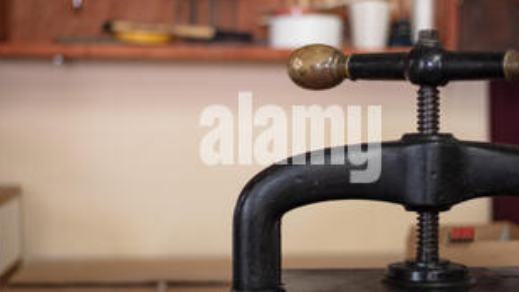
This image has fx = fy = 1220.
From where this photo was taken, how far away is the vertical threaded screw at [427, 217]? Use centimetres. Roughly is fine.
around 153 cm

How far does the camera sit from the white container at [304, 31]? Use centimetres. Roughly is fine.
around 218 cm

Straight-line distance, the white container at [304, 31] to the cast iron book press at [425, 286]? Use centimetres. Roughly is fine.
around 79 cm

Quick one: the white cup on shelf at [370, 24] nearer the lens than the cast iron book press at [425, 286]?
no

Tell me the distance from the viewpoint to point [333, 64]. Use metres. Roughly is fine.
around 1.51 m

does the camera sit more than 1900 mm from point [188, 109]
yes

